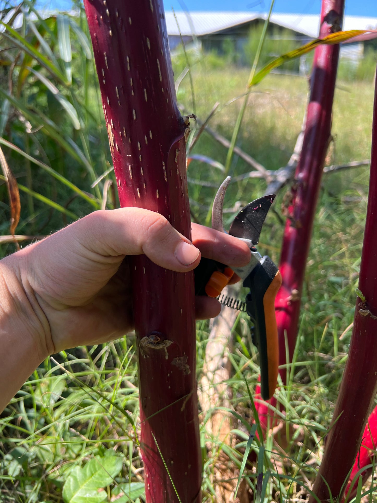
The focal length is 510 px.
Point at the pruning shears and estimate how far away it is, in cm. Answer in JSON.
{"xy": [252, 280], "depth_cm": 41.5}
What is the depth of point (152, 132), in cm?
31.1
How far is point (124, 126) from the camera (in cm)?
31.3
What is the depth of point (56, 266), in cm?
36.6
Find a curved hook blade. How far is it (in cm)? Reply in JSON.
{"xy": [219, 206], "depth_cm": 39.8}
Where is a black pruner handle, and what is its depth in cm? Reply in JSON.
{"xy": [264, 320], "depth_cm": 43.0}
